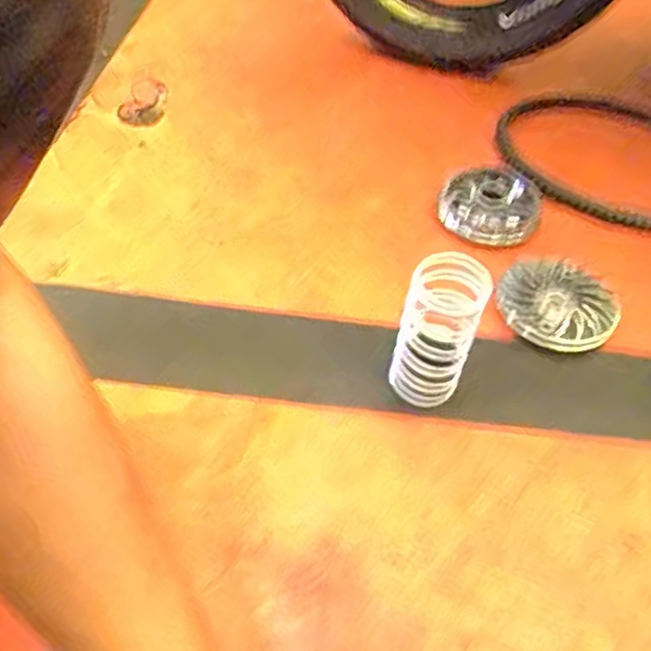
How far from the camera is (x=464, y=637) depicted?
0.42 metres

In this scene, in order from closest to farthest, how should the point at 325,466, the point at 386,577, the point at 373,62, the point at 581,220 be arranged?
1. the point at 386,577
2. the point at 325,466
3. the point at 581,220
4. the point at 373,62

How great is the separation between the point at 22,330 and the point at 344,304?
0.63 metres

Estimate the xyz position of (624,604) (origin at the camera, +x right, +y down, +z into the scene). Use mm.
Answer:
(214, 199, 447)

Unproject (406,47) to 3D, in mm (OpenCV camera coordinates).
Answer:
(114, -392, 881)

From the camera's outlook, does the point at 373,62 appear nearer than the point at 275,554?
No

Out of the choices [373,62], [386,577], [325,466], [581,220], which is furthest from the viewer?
[373,62]

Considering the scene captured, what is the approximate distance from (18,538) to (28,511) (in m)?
0.01

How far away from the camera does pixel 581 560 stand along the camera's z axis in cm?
46.4

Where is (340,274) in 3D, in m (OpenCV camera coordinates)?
(0.021, -0.070, 0.853)

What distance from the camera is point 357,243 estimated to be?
0.82 metres

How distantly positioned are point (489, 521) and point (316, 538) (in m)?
0.13

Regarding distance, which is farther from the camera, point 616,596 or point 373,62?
point 373,62

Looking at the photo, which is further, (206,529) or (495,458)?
(495,458)

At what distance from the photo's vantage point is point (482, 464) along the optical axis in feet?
1.65

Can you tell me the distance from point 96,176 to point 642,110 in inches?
30.95

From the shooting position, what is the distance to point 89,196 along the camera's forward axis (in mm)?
709

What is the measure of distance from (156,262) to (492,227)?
14.20 inches

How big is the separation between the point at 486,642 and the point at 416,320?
0.23m

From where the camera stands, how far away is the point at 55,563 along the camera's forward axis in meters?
0.25

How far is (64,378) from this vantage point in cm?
25.3

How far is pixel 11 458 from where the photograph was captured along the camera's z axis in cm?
24.4

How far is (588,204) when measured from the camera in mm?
692
